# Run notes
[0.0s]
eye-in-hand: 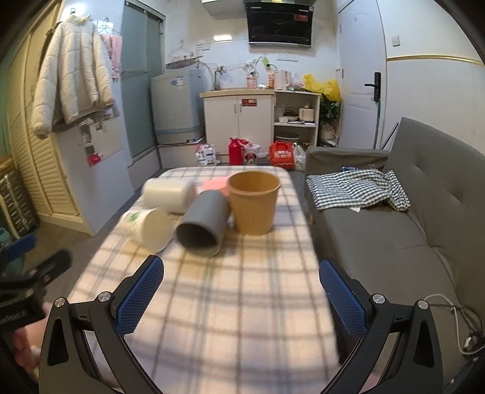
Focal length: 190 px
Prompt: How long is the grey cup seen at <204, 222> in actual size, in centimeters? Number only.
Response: 11.0

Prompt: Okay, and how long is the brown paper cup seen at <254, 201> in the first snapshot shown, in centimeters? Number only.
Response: 11.3

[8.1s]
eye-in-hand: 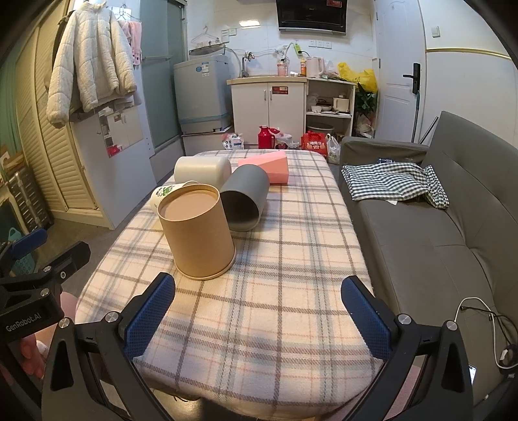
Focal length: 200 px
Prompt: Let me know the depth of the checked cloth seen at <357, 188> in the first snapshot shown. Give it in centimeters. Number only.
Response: 77.3

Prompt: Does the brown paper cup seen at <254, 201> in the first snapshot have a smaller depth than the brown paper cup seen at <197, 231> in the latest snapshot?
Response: No

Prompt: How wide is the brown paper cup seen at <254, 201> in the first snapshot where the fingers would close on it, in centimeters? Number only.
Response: 7.5

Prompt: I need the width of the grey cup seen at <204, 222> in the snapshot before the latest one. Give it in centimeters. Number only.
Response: 6.6

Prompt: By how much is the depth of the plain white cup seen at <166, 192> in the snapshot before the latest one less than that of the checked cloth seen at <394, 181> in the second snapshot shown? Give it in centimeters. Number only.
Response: 39.5

